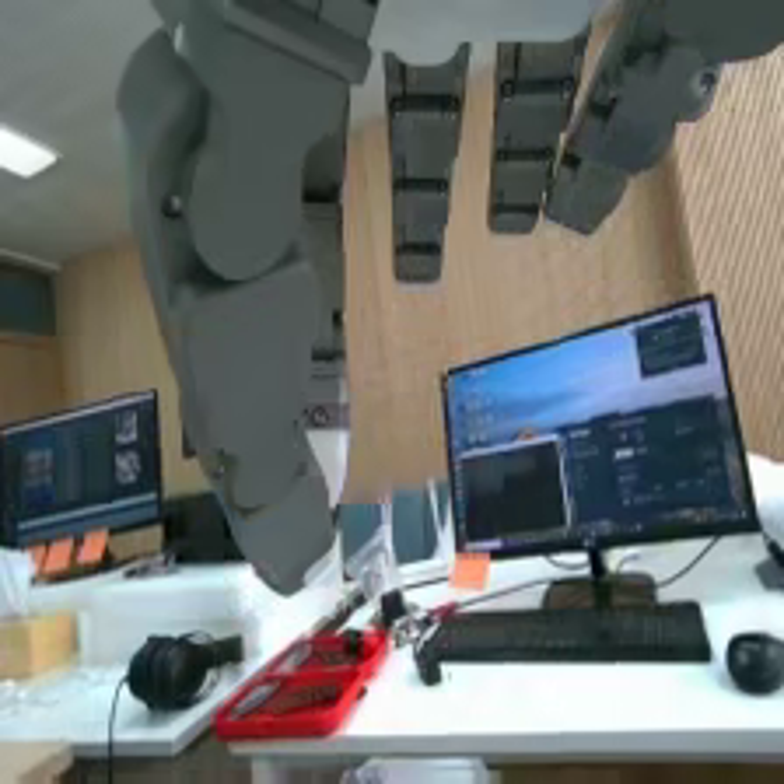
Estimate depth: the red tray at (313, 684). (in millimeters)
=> Approx. 782 mm
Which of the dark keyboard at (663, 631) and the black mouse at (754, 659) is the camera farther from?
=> The dark keyboard
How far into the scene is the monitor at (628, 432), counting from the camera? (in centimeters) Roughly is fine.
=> Approx. 90 cm
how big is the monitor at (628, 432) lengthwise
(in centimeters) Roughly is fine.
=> Approx. 53 cm
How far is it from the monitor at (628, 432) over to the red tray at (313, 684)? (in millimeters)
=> Approx. 660 mm
